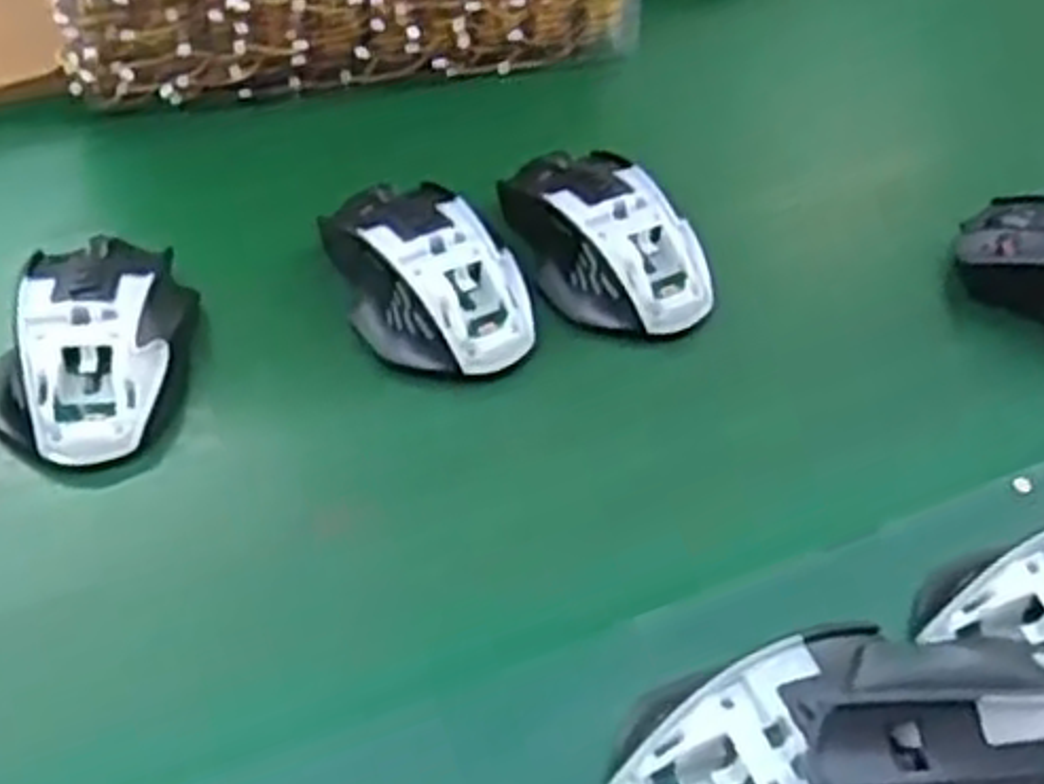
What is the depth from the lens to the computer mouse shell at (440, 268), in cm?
57.7
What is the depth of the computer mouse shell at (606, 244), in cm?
60.2
